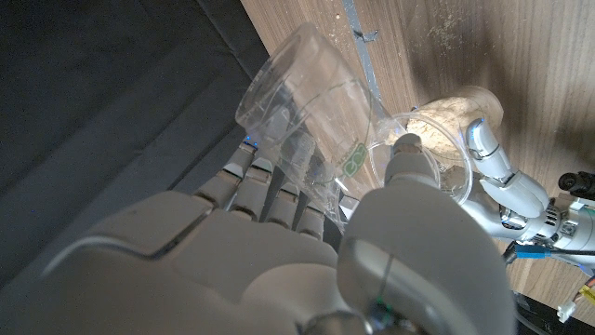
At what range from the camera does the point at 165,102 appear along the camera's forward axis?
0.430 meters

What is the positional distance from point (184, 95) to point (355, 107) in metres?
0.456

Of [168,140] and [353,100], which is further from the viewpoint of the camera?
[168,140]

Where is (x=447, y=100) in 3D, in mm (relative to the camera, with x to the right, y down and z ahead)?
(144, -68, 204)

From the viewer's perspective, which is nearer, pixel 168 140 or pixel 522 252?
pixel 522 252

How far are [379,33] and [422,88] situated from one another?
0.351 feet

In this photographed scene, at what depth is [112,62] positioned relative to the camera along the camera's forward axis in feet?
1.227

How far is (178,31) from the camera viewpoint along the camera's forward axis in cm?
42.1

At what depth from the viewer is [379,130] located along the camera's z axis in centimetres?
11.7

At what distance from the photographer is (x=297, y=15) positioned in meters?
0.396

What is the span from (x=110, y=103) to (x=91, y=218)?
202 millimetres

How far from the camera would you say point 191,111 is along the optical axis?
0.458 metres

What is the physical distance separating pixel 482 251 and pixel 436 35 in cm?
32.3

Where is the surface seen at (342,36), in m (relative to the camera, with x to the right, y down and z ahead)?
(0.073, -0.225, 0.364)

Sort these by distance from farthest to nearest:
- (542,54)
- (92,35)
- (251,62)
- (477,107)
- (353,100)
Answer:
(251,62) > (92,35) > (542,54) > (477,107) > (353,100)

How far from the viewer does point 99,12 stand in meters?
0.356

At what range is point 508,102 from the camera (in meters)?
0.277

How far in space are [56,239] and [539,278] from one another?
0.976 m

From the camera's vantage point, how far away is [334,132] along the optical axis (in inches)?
4.25

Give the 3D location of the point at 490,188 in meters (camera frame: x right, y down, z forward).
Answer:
(0.182, 0.012, 0.198)

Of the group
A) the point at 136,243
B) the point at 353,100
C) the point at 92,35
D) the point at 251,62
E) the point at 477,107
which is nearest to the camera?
the point at 136,243

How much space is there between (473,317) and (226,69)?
55.3cm

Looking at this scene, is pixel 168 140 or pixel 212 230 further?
pixel 168 140
